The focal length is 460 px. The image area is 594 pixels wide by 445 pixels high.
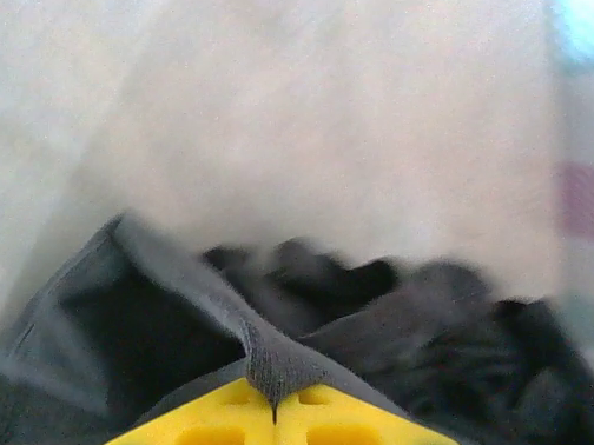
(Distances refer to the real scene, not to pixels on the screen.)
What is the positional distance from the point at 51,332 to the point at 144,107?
101 millimetres

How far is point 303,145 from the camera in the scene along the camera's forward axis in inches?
9.86

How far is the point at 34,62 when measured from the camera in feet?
0.541

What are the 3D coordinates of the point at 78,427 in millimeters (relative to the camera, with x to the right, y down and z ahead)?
(-90, 85, 184)

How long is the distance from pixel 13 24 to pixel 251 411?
16.1cm

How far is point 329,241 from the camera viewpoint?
282 millimetres

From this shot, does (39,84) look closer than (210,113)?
Yes

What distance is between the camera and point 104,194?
0.636ft

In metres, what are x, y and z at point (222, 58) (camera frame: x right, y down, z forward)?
(-0.034, -0.075, 0.209)

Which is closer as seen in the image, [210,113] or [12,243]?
[12,243]

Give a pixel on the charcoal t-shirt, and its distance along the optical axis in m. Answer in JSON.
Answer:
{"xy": [278, 366], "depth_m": 0.082}

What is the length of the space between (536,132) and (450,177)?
11.2 cm

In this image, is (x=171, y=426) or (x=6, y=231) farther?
(x=6, y=231)

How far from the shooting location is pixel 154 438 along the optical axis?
0.212ft

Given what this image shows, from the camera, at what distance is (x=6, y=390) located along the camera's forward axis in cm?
18.2

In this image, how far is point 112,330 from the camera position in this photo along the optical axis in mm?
191

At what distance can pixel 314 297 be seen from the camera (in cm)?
24.9

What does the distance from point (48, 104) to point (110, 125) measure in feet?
0.080
